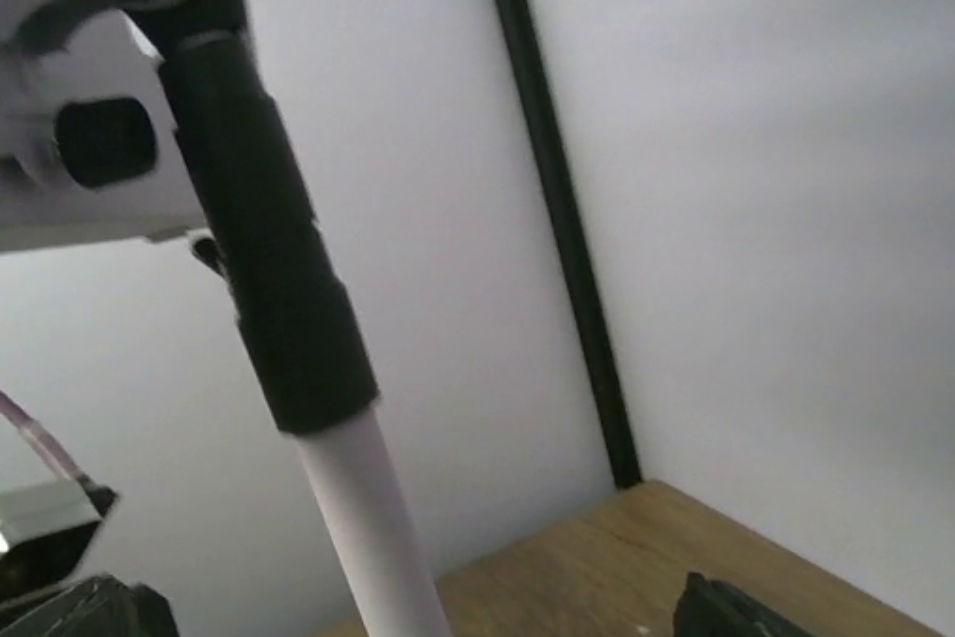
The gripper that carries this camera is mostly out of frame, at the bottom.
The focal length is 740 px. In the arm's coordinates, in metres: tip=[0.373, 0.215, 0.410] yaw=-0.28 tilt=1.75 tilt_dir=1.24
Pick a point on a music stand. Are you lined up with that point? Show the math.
Music stand: at (362, 526)
Where the gripper would land if it went straight down: below the image
Error right in the image ≈ -0.014 m
Error up in the image ≈ 0.064 m
Image right, in the arm's axes = (cos(yaw), sin(yaw)) = (cos(-0.28), sin(-0.28)) = (0.961, -0.276)
Image up, in the arm's axes = (-sin(yaw), cos(yaw)) = (0.276, 0.961)
Move = error right * image right + error up * image up = -0.014 * (0.961, -0.276) + 0.064 * (0.276, 0.961) = (0.004, 0.065) m
New position = tip + move = (0.373, 0.215) + (0.004, 0.065) = (0.377, 0.280) m
Distance to move = sqrt(0.004^2 + 0.065^2) = 0.065 m
Lined up (within 0.02 m)? 0.065 >= 0.02, so no
